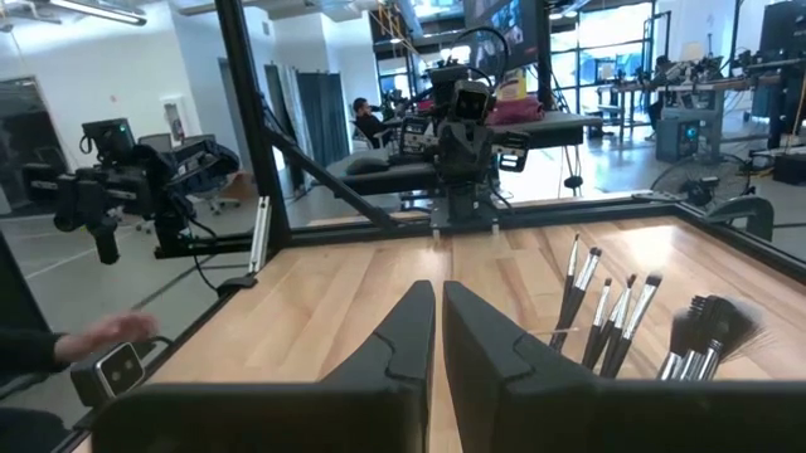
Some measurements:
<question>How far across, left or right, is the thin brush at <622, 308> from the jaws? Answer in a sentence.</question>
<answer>I need to move sideways to line up with the thin brush at <622, 308>, and the move is 14.5 cm right.</answer>
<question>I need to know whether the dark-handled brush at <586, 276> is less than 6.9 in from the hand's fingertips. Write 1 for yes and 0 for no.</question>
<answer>0</answer>
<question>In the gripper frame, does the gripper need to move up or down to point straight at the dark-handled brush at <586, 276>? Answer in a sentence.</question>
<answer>For pointing at the dark-handled brush at <586, 276>, the required vertical shift in the gripper frame is down.</answer>
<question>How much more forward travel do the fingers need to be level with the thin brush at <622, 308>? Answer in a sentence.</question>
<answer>The thin brush at <622, 308> lies ahead of the gripper tips, along the gripper axis, by 15.1 cm.</answer>
